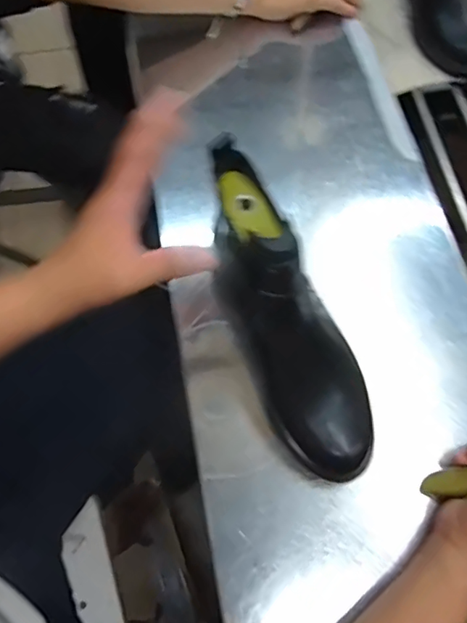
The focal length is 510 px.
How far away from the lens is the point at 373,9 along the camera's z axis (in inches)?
29.09

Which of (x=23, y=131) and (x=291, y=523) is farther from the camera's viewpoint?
(x=23, y=131)

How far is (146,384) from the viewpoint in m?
0.576

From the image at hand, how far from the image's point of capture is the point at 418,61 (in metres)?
0.705

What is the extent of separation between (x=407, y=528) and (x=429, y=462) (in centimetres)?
6.1

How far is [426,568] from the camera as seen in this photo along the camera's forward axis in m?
0.374

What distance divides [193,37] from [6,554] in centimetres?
63.8

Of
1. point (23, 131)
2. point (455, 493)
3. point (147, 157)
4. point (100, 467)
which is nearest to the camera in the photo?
point (147, 157)

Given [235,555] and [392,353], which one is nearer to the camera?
[235,555]

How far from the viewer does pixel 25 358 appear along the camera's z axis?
1.643 feet

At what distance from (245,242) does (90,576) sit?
427 mm

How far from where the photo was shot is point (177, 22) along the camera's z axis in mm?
656

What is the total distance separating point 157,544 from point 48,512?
1.091ft

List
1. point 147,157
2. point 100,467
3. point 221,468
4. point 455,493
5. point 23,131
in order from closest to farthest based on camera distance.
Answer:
point 147,157
point 455,493
point 221,468
point 100,467
point 23,131

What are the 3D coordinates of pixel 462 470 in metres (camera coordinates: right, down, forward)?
(0.191, 0.132, 0.416)

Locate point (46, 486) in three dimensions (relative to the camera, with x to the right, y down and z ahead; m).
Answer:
(-0.188, 0.178, 0.552)

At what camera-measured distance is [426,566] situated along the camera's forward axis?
37.6cm

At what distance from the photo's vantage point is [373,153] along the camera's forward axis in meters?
0.571

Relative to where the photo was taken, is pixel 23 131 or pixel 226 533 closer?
pixel 226 533

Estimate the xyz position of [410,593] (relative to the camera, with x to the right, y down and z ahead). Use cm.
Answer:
(13.0, 20.4, 37.0)

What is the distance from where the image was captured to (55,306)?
1.255 ft

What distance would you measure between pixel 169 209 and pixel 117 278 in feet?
0.674

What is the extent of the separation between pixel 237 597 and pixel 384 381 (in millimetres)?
224
